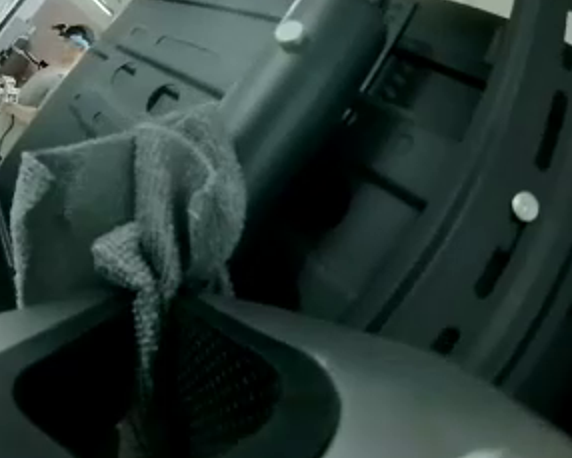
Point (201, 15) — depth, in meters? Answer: It's about 0.335 m away.
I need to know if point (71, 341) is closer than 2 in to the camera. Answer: Nope.
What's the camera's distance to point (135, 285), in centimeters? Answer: Looks like 9.3 cm.
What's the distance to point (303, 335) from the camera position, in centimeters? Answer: Close to 8.4 cm.
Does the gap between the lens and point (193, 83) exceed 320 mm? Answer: Nope.
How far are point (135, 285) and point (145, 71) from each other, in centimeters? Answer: Somewhere around 20.1 cm.
